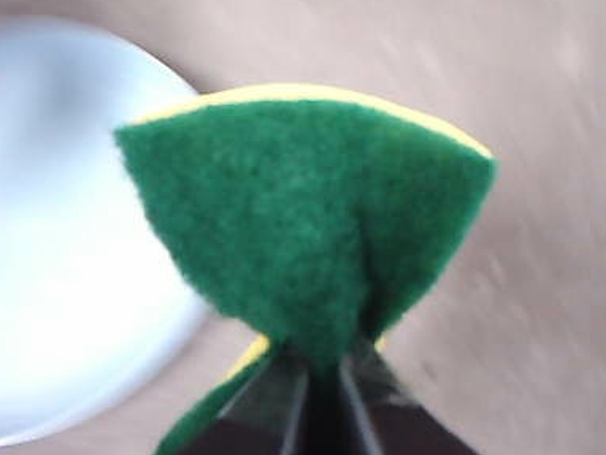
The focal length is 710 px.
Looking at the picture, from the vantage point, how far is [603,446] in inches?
11.93

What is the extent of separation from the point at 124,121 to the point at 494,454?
23.1cm

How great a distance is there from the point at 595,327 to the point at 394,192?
22.0 cm

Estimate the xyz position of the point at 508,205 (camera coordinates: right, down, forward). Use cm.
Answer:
(9.9, -1.1, 34.3)

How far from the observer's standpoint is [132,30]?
385 millimetres

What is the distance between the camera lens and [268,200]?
0.134 meters

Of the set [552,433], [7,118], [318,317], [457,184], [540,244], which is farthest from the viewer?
[7,118]

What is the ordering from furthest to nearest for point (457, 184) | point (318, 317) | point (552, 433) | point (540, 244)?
1. point (540, 244)
2. point (552, 433)
3. point (457, 184)
4. point (318, 317)

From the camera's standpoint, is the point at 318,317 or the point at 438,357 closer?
the point at 318,317

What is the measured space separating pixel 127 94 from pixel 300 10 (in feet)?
0.344

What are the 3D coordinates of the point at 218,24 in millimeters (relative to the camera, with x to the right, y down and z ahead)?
(-46, -110, 385)

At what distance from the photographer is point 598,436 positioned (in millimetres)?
304

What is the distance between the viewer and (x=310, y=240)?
5.20 inches

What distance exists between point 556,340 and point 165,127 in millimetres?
237

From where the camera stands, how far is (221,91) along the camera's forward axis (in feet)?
1.213

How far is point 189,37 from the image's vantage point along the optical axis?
38.3 cm

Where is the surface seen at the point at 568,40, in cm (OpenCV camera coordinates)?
(14.1, -10.0, 37.6)

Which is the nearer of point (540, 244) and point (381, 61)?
point (540, 244)

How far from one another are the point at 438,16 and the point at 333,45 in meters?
0.060

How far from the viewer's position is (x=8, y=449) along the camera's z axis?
0.310m

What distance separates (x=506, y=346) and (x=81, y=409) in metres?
0.183

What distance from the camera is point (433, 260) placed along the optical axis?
0.147 metres

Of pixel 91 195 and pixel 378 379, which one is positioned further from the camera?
pixel 91 195
